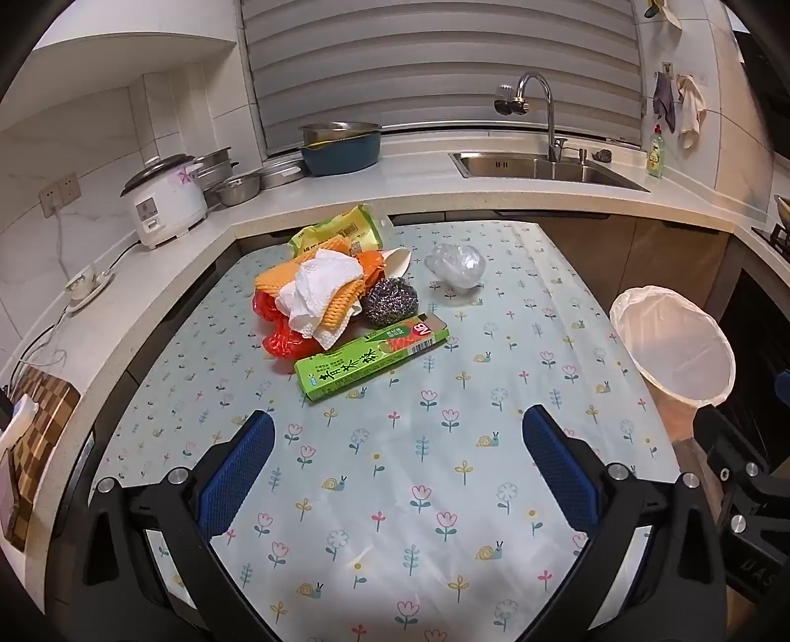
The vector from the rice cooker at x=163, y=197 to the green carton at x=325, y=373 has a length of 72 cm.
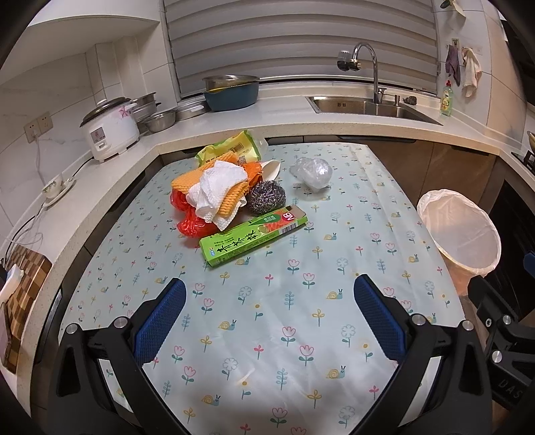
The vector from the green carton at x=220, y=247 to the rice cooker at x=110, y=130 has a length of 72 cm.
